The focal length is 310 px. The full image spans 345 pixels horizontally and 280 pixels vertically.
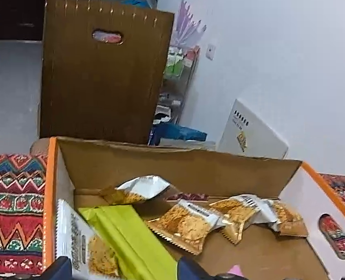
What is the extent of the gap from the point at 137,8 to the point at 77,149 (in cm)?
72.6

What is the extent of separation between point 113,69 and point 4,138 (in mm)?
1140

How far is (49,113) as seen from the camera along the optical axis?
863 millimetres

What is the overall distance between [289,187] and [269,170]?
50mm

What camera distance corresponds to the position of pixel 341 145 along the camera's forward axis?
0.850 m

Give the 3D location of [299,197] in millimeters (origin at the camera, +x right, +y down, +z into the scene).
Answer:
(173, 70, 380)

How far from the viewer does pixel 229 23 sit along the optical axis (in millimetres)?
1497

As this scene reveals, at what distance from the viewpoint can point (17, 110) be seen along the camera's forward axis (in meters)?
1.962

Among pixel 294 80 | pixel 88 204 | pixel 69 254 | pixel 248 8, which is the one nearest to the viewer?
pixel 69 254

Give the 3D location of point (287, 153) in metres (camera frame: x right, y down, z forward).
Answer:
(0.425, 0.036, 1.072)

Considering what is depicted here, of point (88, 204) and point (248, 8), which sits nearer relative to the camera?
point (88, 204)

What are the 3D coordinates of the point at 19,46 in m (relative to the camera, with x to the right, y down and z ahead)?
(-1.933, -1.304, 3.513)

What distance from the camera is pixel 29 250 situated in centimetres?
23.0

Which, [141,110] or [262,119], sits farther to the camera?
[262,119]

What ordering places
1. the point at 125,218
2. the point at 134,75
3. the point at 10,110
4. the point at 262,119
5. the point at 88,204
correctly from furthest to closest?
the point at 10,110, the point at 262,119, the point at 134,75, the point at 88,204, the point at 125,218

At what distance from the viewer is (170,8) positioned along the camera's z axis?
224.5 cm

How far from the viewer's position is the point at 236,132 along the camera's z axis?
53.69 inches

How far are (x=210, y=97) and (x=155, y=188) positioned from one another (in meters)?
1.392

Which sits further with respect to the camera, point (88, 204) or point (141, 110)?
point (141, 110)

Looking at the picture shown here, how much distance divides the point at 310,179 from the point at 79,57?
0.707m

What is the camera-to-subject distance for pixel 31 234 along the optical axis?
245mm

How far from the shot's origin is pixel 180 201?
12.36 inches

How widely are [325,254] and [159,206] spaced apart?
0.213 metres
